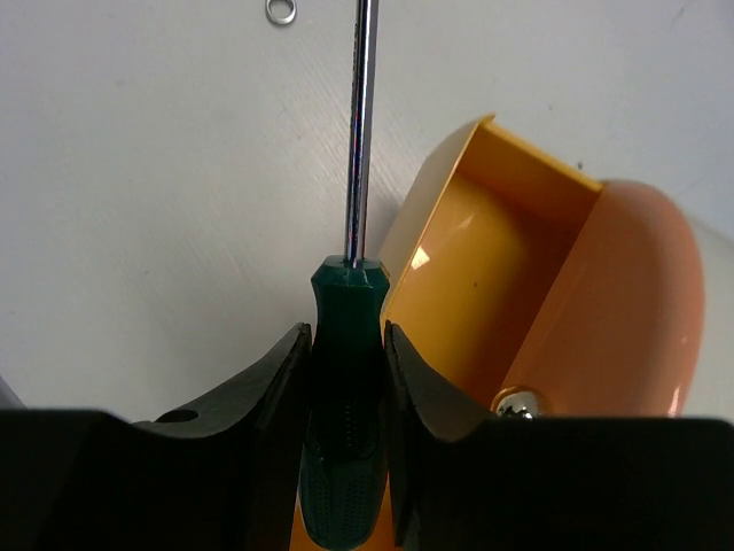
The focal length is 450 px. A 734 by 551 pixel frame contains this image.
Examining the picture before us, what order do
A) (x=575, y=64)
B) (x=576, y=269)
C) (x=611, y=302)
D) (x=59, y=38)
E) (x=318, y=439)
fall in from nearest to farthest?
1. (x=318, y=439)
2. (x=611, y=302)
3. (x=576, y=269)
4. (x=59, y=38)
5. (x=575, y=64)

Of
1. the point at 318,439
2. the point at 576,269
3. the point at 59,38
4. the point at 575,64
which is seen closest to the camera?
the point at 318,439

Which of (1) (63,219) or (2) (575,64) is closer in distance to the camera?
(1) (63,219)

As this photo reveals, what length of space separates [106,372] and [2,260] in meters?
0.11

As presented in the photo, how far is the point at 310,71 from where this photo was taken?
352 mm

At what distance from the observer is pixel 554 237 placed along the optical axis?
0.880 ft

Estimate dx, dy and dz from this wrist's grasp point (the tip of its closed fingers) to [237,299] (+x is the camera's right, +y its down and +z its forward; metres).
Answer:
(-0.096, -0.003, 0.207)

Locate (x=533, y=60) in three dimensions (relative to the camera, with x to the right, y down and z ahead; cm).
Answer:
(13.9, -18.6, 37.3)

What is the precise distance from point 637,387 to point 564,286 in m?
0.07

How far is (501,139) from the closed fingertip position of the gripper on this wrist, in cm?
11.2

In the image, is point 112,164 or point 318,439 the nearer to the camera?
point 318,439

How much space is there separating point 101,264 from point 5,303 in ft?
0.25

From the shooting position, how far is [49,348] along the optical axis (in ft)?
1.12

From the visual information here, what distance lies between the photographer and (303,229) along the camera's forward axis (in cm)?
35.9

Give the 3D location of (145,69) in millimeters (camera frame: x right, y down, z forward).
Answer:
(-169, -162, 338)

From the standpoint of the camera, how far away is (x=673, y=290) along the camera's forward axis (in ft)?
0.46

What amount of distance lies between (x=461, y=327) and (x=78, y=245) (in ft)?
0.96

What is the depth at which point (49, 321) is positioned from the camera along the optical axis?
341 millimetres

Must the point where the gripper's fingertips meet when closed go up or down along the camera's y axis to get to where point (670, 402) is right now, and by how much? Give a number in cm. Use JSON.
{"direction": "down", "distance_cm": 1.8}

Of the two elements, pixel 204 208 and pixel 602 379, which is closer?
pixel 602 379

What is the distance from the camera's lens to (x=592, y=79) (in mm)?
380

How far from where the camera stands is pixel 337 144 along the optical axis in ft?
1.18

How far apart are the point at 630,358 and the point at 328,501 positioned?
104 mm

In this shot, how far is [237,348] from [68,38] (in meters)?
0.26

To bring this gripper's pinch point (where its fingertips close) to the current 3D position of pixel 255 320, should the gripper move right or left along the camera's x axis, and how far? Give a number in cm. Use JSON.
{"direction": "left", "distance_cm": 8.3}

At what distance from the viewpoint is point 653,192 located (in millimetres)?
179

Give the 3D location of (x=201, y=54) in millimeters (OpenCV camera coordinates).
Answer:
(-128, -175, 342)
